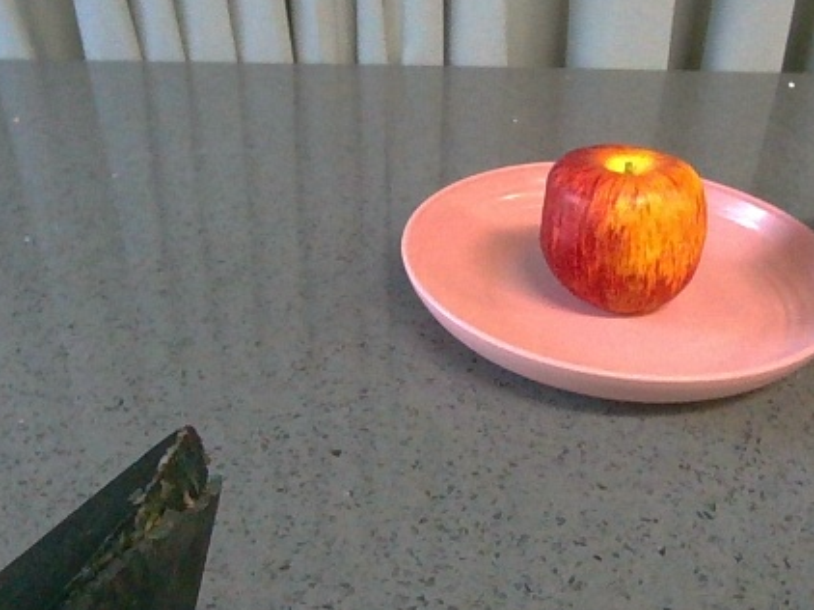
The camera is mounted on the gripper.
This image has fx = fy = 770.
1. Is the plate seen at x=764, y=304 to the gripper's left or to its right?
Right.
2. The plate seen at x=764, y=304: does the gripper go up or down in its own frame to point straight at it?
Down.
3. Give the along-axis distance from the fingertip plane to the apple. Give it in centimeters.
18.5 cm.
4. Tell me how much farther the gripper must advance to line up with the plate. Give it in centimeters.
21.0 cm.
